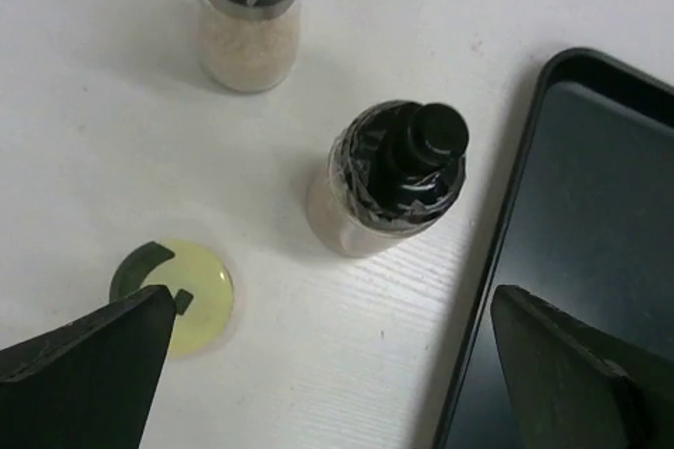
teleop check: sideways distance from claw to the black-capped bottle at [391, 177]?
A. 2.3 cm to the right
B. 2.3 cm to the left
A
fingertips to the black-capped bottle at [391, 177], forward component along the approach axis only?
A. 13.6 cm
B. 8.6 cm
B
